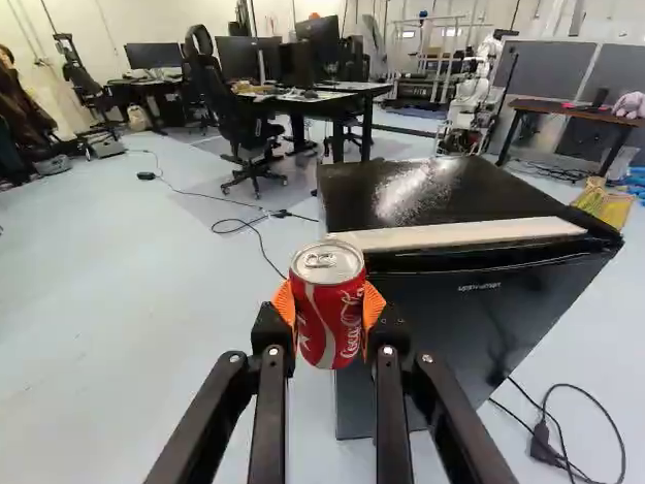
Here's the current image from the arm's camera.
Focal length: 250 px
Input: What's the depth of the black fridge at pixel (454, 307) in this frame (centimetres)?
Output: Estimated at 41.5 centimetres.
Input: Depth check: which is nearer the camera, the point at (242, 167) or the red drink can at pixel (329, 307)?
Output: The red drink can at pixel (329, 307) is closer to the camera.
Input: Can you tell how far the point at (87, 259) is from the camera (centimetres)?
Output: Roughly 164.1 centimetres from the viewpoint.
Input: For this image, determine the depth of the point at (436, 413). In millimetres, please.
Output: Approximately 104 millimetres.
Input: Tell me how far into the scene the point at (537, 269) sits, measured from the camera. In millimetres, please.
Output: The depth is 377 millimetres.
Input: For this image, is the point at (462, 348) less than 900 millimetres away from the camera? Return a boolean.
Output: True
